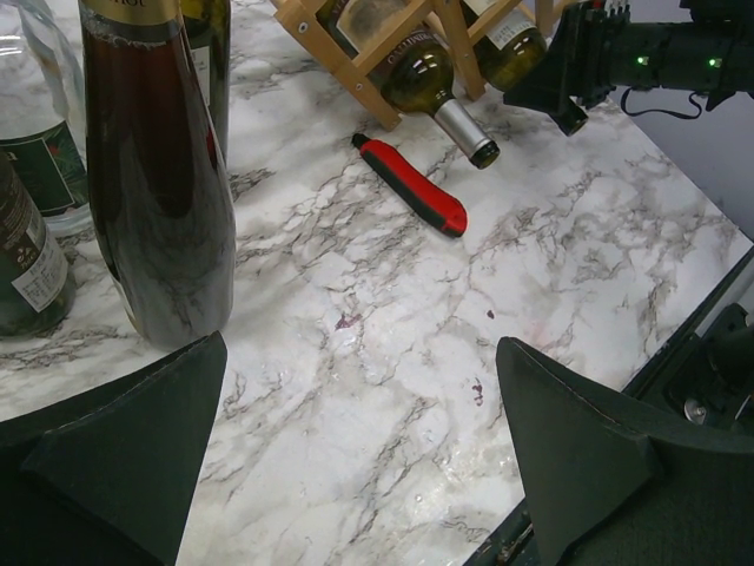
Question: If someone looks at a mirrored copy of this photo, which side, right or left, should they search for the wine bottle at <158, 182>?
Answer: right

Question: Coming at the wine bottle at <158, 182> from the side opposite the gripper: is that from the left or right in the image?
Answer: left

